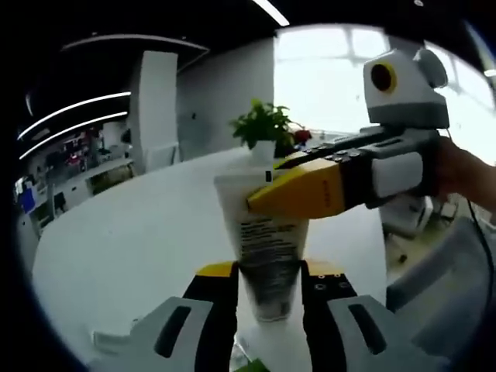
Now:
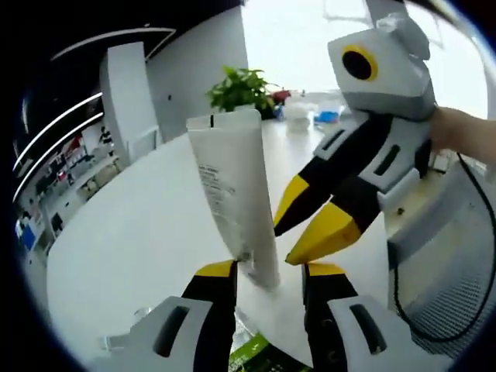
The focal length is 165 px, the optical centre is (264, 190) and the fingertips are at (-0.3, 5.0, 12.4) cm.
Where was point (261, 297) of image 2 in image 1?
[264, 328]
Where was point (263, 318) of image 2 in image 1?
[264, 346]
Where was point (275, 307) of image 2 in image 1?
[278, 336]
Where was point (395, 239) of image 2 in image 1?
[395, 284]
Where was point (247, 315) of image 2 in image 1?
[248, 342]
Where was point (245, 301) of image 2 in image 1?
[248, 329]
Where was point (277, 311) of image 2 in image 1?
[280, 340]
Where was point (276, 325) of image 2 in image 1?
[277, 352]
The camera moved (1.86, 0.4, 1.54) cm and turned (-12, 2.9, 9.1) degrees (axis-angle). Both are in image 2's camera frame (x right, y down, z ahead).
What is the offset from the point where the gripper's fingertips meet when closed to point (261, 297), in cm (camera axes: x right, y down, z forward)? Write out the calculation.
Match in image 1: (264, 328)
Lens distortion: too large to triangulate
Estimated depth ≈ 16.3 cm
Right of the camera ≈ -0.3 cm
Down from the camera ≈ 12.5 cm
From the fingertips = (right, down, depth) - fingertips = (-0.3, 12.5, 16.3) - (-0.3, 5.0, 12.4) = (0.0, 7.5, 3.9) cm
Between the fingers? no
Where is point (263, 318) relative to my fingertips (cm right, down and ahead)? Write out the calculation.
Match in image 1: (264, 346)
Lens distortion: too large to triangulate
Estimated depth ≈ 14.1 cm
Right of the camera ≈ 0.0 cm
Down from the camera ≈ 13.9 cm
From the fingertips = (right, down, depth) - fingertips = (0.0, 13.9, 14.1) - (-0.3, 5.0, 12.4) = (0.3, 8.9, 1.7) cm
Between the fingers? no
